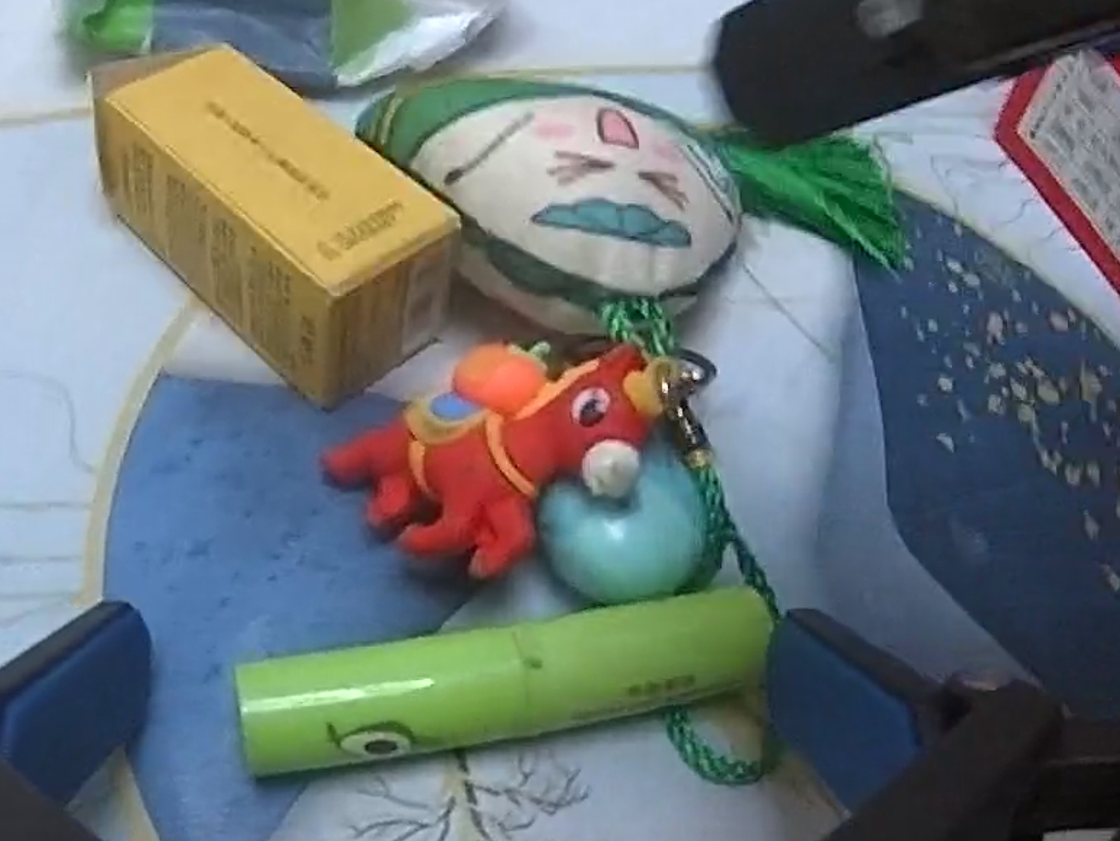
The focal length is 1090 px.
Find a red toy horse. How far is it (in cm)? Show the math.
Pixel: (452, 469)
Edges: (398, 526), (645, 358)
Apparent span = sqrt((645 - 398)^2 + (526 - 358)^2) = 299 px
Physical span ≈ 4.7 cm
Depth = focal length * physical span / apparent span = 1090 * 4.7 / 299 = 17.1 cm
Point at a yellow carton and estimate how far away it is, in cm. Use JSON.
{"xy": [315, 247], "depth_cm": 17.6}
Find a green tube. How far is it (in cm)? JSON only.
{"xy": [597, 664], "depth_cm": 15.0}
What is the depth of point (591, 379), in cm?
16.4
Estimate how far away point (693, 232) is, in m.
0.191
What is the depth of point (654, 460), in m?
0.167
